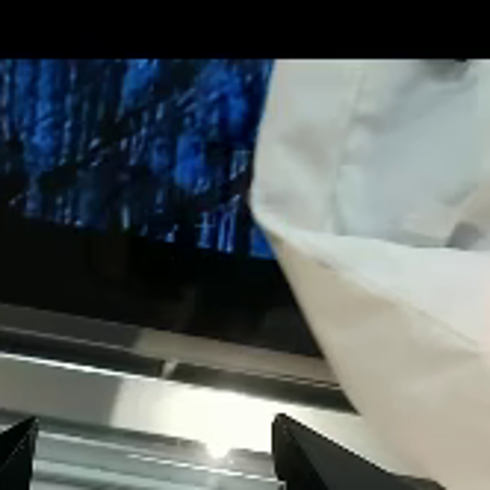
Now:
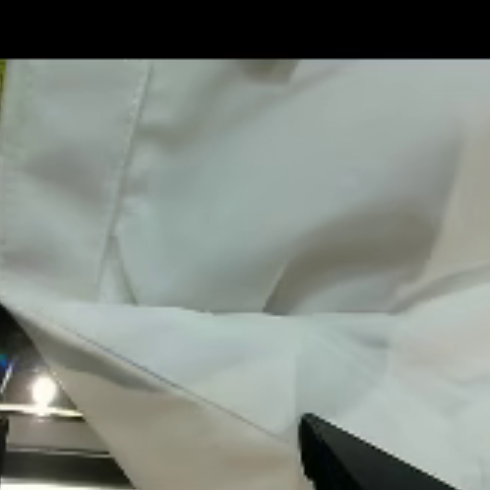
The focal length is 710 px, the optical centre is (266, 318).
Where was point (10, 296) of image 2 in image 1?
[269, 222]
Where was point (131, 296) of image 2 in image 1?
[349, 238]
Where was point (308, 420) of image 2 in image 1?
on the gripper
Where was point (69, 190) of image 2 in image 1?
[311, 154]
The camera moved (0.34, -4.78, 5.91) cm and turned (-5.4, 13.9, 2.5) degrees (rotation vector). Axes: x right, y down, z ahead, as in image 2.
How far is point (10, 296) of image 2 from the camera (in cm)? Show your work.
Match in image 1: (269, 222)
Lens distortion: small
With the camera's turn undone = (269, 222) rotated by (5.4, -13.9, -2.5) degrees = (86, 152)
Shift in y = 152 - 296 = -144 px
Pixels from centre = 152 - 318 = -166 px
Depth = (focal length · move down - pixels from centre · move ahead) / shift = (710 · (-4.78) - (-166) · 5.91) / (-144) = (-3393.8 - (-981.06)) / (-144) = -2412.74 / (-144) = 16.8 cm
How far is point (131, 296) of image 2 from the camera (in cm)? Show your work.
Match in image 1: (349, 238)
Lens distortion: small
With the camera's turn undone = (349, 238) rotated by (5.4, -13.9, -2.5) degrees = (171, 169)
Shift in y = 169 - 296 = -127 px
Pixels from centre = 169 - 318 = -149 px
Depth = (focal length · move down - pixels from centre · move ahead) / shift = (710 · (-4.78) - (-149) · 5.91) / (-127) = (-3393.8 - (-880.59)) / (-127) = -2513.21 / (-127) = 19.8 cm
